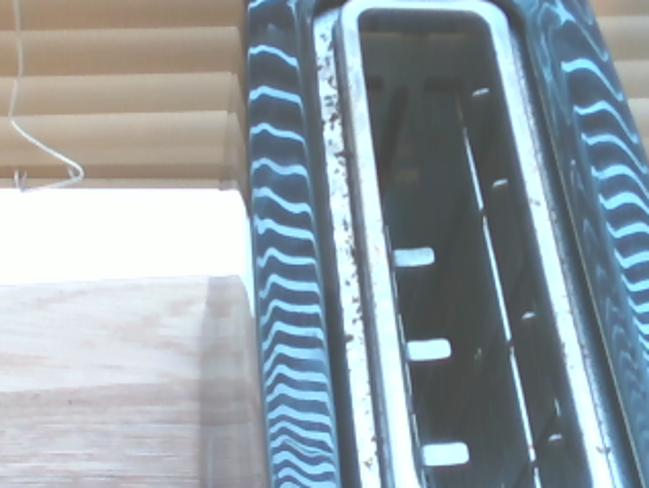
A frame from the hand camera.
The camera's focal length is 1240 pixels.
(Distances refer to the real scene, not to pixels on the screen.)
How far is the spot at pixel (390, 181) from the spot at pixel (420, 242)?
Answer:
about 2.3cm
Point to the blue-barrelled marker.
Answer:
I don't see a blue-barrelled marker.
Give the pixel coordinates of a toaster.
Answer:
(473, 294)
